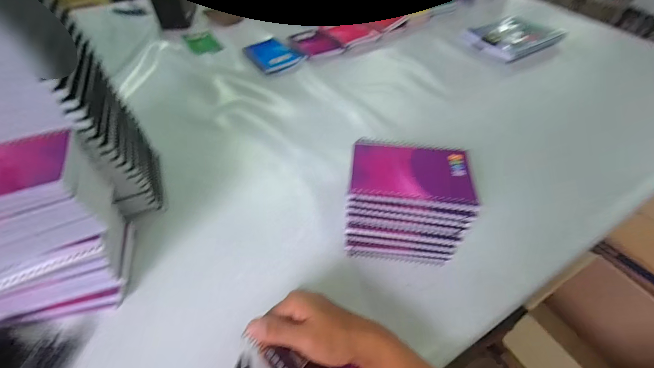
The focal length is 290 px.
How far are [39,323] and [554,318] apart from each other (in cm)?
125.1

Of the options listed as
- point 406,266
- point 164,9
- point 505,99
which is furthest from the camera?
point 164,9

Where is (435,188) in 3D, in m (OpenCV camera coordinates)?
(0.112, 0.004, 0.303)

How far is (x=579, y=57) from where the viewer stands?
0.692 meters

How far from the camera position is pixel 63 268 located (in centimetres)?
28.9

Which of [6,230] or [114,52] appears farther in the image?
[114,52]

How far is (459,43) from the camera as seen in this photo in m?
0.731

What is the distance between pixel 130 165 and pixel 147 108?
19.7 centimetres

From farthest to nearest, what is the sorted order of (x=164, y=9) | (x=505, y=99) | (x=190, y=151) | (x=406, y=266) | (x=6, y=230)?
(x=164, y=9), (x=505, y=99), (x=190, y=151), (x=406, y=266), (x=6, y=230)

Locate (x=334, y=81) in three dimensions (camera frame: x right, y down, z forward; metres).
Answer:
(0.017, -0.225, 0.647)

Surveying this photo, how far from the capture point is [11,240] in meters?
0.259

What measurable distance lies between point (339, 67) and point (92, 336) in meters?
0.632

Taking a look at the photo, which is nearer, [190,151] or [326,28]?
[190,151]

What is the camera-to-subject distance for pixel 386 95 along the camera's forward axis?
0.606 meters

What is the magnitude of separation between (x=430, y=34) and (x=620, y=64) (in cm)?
41.7

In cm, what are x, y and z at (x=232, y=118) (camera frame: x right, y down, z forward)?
(-17.8, -12.3, 55.1)

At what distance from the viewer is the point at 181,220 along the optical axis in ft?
1.340

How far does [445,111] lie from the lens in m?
0.601

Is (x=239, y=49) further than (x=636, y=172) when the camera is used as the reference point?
Yes

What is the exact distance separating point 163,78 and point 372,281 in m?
0.561

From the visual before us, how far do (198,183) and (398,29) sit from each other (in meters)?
0.654

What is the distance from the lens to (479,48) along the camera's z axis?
28.18 inches

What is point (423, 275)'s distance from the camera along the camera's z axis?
358mm
